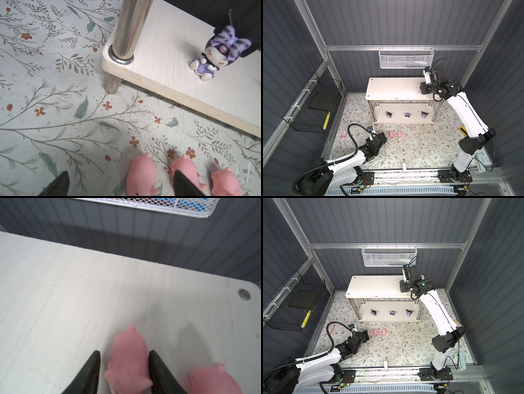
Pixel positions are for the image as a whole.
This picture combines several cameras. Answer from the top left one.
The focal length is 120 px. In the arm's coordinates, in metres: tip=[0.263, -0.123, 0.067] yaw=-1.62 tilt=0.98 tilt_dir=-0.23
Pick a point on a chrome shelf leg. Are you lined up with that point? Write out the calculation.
Chrome shelf leg: pixel (127, 28)
Going straight down, the gripper lands at: (106, 178)
Error right in the picture ≈ -0.005 m, after correcting for the viewing angle (in raw pixels, the point is right of the landing spot)
Error up in the picture ≈ 0.109 m
Picture right, in the arm's axes = (cos(yaw), sin(yaw)) = (cos(-1.62), sin(-1.62)) = (-0.049, -0.999)
Picture up, in the arm's axes = (-sin(yaw), cos(yaw)) = (0.999, -0.049)
Move = error right × picture right + error up × picture up = -0.005 × (-0.049, -0.999) + 0.109 × (0.999, -0.049) = (0.109, 0.000) m
New position = tip + move = (0.263, -0.123) + (0.109, 0.000) = (0.372, -0.123) m
Distance to move = √(0.109² + 0.000²) = 0.109 m
Lined up (within 0.02 m)? 0.109 ≥ 0.02, so no
